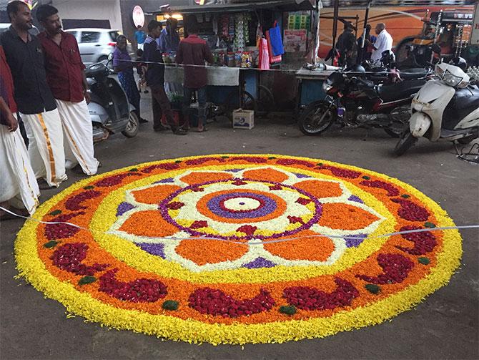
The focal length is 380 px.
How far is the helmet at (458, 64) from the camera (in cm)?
643.4
